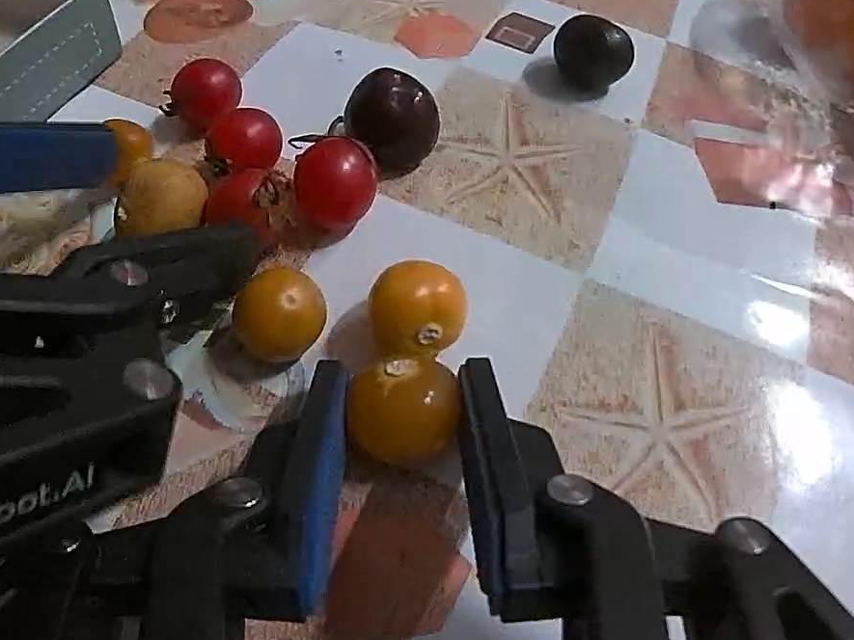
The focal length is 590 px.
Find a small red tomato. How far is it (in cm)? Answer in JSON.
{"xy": [207, 88], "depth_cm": 17.2}
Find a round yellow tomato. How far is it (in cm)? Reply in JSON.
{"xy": [400, 406], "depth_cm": 10.7}
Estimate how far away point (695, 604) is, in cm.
6.3
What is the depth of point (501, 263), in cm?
14.8
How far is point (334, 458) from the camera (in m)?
0.09
